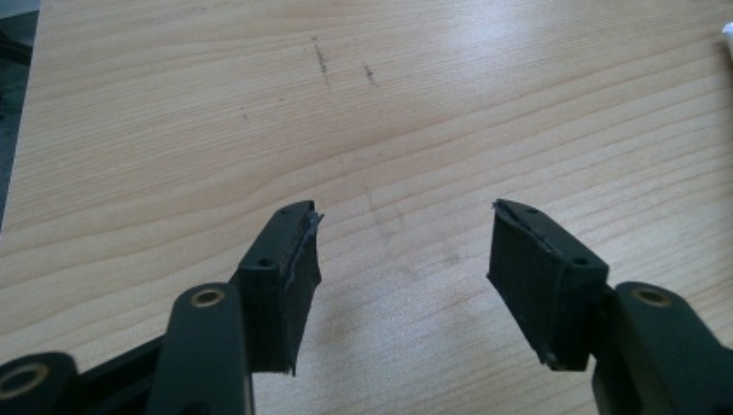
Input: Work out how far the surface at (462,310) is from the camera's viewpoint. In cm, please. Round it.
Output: Maybe 13 centimetres.
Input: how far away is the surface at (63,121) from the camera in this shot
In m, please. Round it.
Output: About 0.18 metres from the camera.
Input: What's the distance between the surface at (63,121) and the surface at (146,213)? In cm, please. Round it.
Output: The distance is about 8 centimetres.
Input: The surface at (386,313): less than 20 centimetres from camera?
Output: Yes.
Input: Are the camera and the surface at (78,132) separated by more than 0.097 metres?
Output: Yes.
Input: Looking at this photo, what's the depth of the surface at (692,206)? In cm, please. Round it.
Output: The surface at (692,206) sits about 14 centimetres away.
